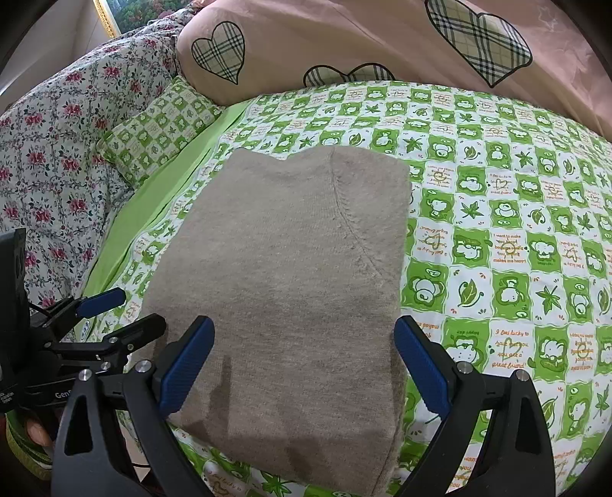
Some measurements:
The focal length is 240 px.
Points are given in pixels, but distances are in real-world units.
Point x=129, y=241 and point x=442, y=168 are 53.1 cm apart.
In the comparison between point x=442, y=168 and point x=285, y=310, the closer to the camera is point x=285, y=310.
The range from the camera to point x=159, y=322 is 14.6 cm.
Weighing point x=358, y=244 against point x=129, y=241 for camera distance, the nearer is point x=358, y=244.
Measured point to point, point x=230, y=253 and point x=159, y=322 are 7.8 cm apart.
